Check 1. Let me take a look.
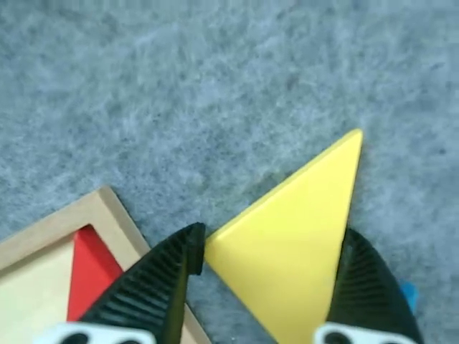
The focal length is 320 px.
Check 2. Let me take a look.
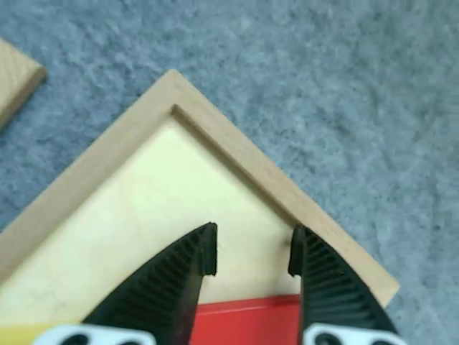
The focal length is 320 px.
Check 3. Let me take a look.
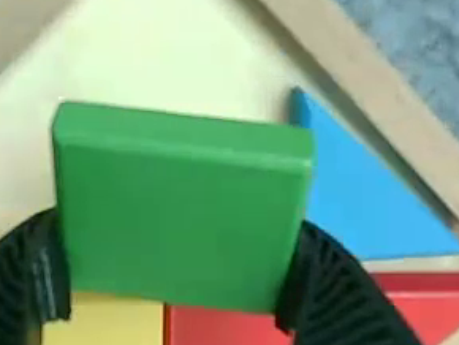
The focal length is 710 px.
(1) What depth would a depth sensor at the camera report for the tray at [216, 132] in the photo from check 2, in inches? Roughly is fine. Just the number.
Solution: 5
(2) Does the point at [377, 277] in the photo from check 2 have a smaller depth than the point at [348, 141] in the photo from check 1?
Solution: No.
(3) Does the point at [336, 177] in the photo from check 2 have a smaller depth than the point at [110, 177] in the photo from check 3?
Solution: No.
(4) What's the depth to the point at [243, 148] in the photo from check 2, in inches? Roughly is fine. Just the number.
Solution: 5
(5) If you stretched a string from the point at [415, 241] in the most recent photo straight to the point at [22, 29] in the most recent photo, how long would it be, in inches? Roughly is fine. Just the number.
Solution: 3
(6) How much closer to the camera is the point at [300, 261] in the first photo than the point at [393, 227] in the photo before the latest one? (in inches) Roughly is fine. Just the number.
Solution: 1
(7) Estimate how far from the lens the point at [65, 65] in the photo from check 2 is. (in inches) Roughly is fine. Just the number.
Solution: 5
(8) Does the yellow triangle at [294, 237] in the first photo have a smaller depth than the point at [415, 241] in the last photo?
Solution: Yes.
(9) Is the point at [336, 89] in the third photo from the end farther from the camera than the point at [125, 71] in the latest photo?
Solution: No.
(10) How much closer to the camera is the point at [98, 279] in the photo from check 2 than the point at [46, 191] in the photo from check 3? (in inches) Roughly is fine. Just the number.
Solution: 1
